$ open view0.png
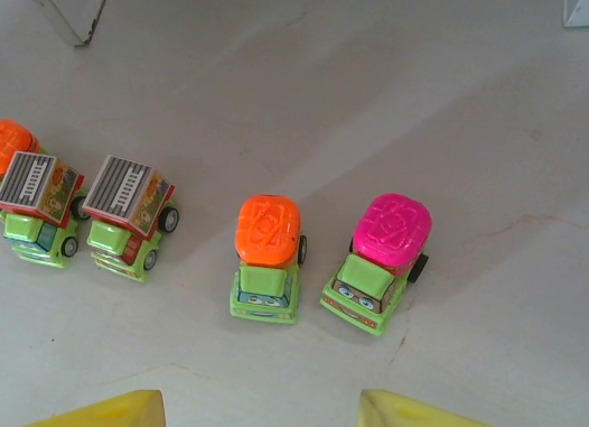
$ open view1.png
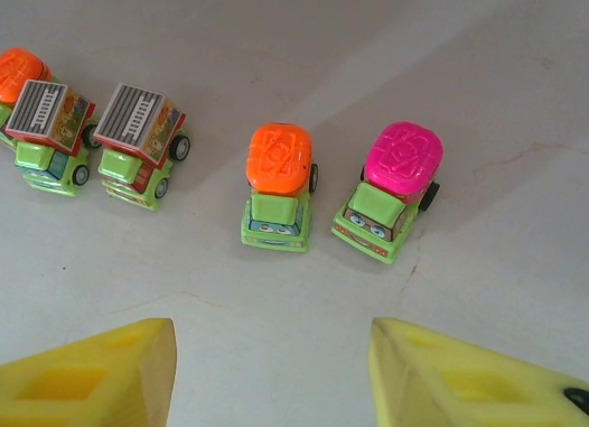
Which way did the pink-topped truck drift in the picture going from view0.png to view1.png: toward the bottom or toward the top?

toward the top

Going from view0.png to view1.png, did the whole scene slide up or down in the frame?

up

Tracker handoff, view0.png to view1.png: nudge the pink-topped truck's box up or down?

up

